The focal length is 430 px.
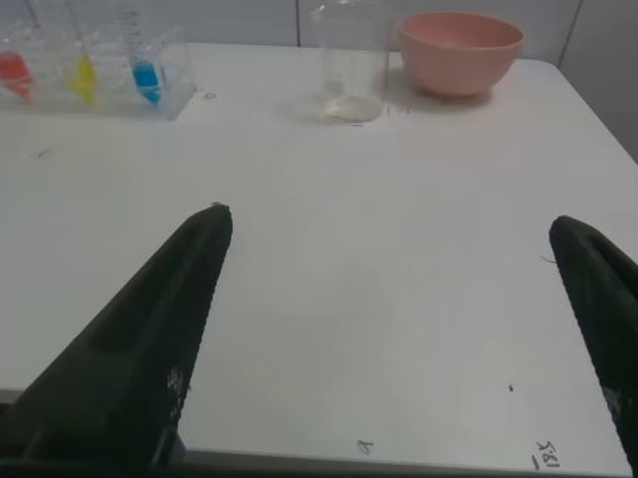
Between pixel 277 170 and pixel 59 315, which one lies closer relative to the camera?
pixel 59 315

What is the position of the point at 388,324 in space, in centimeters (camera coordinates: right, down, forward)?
(4.4, 5.4, 27.0)

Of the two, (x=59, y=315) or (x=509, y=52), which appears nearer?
(x=59, y=315)

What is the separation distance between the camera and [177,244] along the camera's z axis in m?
0.102

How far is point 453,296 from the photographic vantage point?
28.5 cm

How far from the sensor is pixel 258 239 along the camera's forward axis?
33.5cm

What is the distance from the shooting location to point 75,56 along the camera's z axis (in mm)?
467

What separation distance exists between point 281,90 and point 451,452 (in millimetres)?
457

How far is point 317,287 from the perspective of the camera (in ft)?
0.971

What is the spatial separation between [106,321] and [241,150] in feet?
1.210

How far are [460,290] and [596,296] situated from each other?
0.661 ft

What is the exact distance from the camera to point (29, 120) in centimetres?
48.4

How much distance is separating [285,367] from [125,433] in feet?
0.606

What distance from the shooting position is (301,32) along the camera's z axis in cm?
65.3

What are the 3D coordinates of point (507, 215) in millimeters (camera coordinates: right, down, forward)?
(158, -20, 350)

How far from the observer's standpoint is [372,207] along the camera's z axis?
14.24 inches

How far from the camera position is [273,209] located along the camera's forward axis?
36.3 centimetres

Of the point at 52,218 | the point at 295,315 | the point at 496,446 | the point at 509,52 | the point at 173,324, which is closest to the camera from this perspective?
the point at 173,324

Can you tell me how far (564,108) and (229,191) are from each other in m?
0.413

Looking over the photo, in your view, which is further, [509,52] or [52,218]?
[509,52]

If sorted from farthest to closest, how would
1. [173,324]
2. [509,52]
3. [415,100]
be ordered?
[415,100]
[509,52]
[173,324]

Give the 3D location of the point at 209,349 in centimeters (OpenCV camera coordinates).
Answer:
(-6.4, 6.6, 26.1)

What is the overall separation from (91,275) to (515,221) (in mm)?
323
